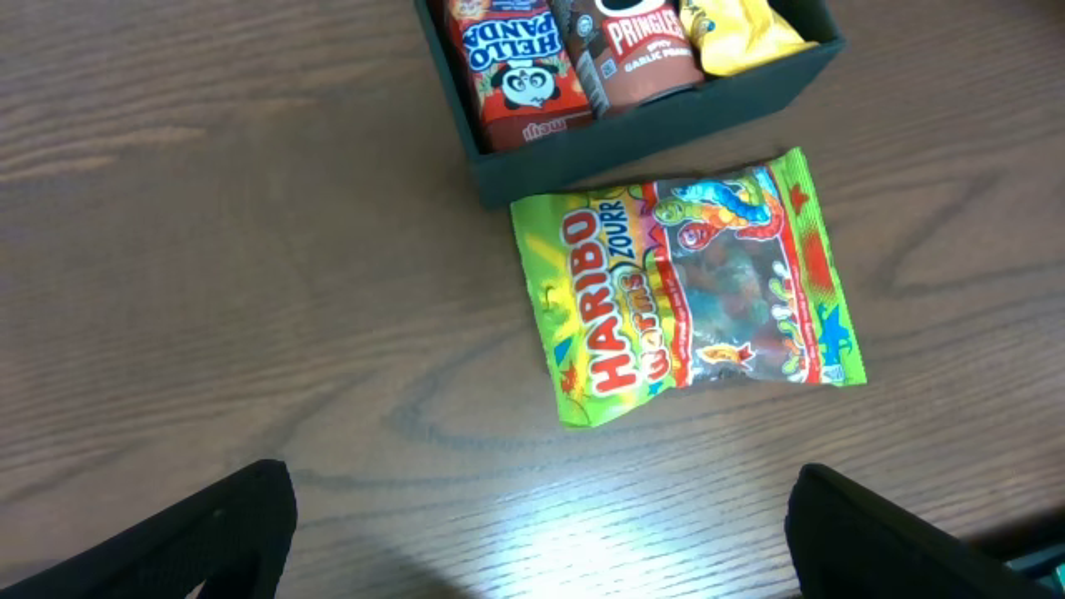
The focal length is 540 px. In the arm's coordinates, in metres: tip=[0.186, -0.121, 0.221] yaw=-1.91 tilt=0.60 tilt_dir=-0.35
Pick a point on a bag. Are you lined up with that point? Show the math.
Bag: at (699, 292)
Spot straight below the gripper: (533, 410)
Offset right in the image ~ 0.091 m
Offset up in the image ~ 0.067 m
Image right, in the arm's axes = (cos(yaw), sin(yaw)) = (cos(-1.91), sin(-1.91)) = (-0.333, -0.943)
Image up, in the arm's axes = (-sin(yaw), cos(yaw)) = (0.943, -0.333)
Move = offset right * image right + offset up * image up = 0.091 * (-0.333, -0.943) + 0.067 * (0.943, -0.333) = (0.033, -0.108) m
New position = tip + move = (0.186, -0.121) + (0.033, -0.108) = (0.219, -0.229) m
Length of the move = sqrt(0.033**2 + (-0.108)**2) = 0.113 m
Lined up (within 0.02 m)? 0.113 >= 0.02, so no
